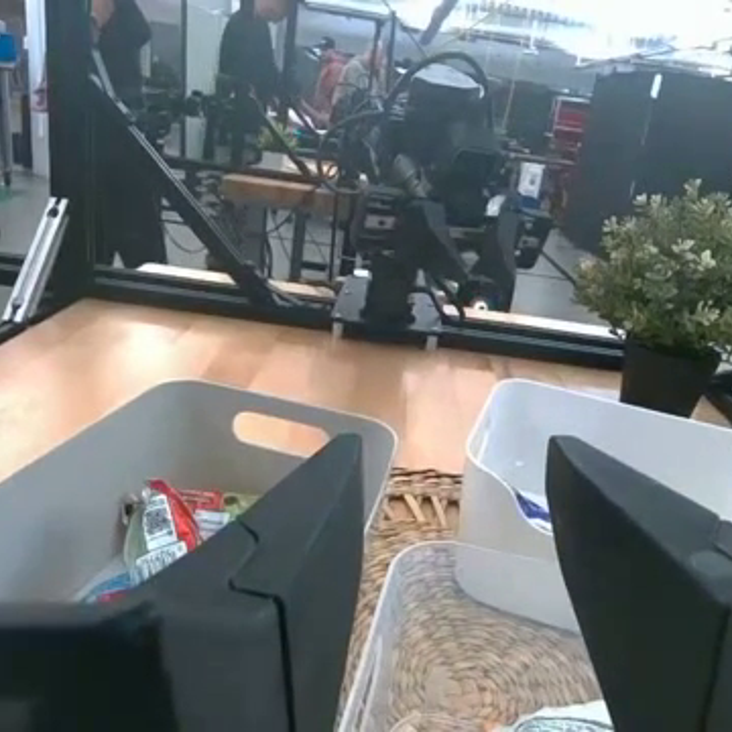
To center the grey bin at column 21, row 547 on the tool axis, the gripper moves 169 millimetres to the left and 111 millimetres down.
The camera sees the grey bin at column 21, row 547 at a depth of 272 millimetres.
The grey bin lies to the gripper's left.
